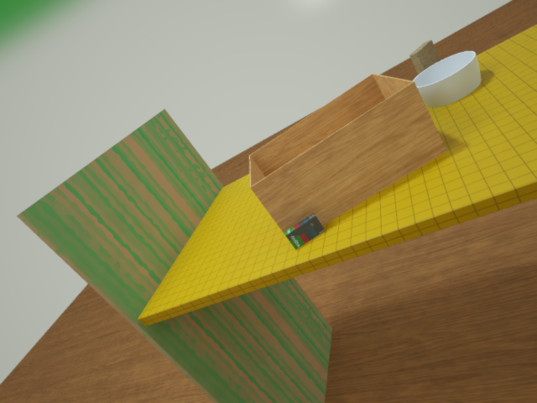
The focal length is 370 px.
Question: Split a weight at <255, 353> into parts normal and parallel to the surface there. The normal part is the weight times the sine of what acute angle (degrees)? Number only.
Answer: 0

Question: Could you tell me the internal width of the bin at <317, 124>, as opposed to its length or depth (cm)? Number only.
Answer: 22.9

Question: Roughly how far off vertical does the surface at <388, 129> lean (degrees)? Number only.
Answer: 0

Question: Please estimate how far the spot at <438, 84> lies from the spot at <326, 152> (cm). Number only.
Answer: 36.1

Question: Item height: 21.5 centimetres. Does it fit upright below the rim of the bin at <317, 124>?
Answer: no

